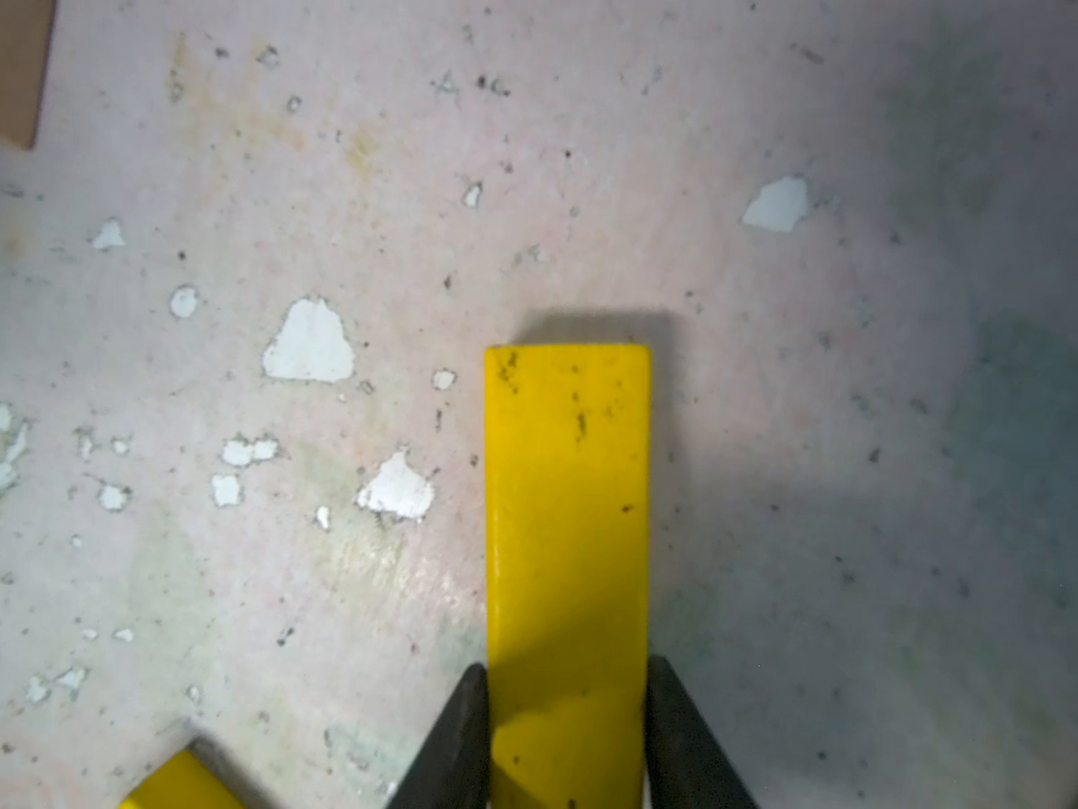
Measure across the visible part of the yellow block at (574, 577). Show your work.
Actual size ≈ 2.8 cm
Endpoints: (487, 577), (647, 577)
Size in the image = 647 − 487 = 160 px
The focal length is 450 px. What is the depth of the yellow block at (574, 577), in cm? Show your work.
Depth = focal length × actual size / size in the image = 450 × 2.8 / 160 = 7.9 cm
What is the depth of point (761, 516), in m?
0.092
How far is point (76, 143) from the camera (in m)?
0.106
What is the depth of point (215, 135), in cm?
10.2
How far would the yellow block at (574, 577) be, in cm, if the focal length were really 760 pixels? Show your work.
Depth = focal length × actual size / size in the image = 760 × 2.8 / 160 = 13.3 cm
